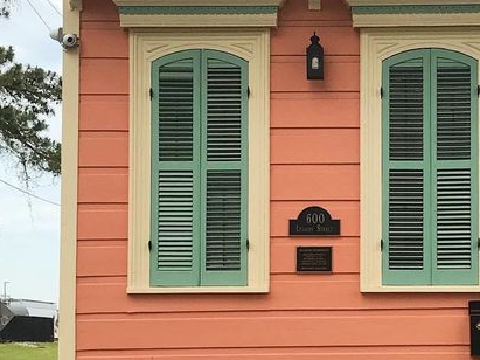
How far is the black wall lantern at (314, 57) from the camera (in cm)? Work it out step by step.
Endpoints: (315, 33), (315, 81)
Physical size: about 34.5 cm
Apparent size = 81 - 33 = 48 px
Focal length: about 1150 px
Depth = focal length * physical size / apparent size = 1150 * 34.5 / 48 = 826.6 cm
